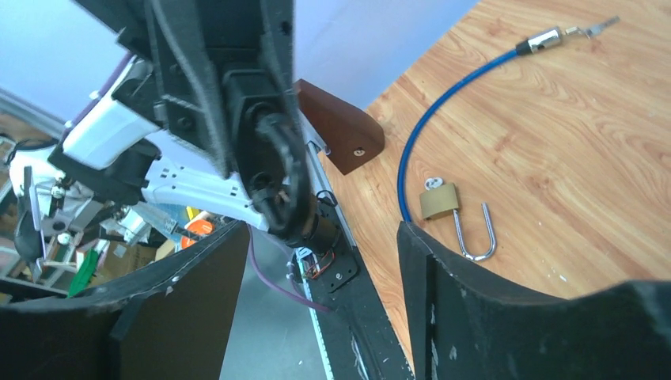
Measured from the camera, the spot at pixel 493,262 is 43 cm away.
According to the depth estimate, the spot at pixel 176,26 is 16 cm from the camera.
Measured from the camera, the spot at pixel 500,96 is 54 cm away.
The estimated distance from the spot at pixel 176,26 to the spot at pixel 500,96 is 52 cm.
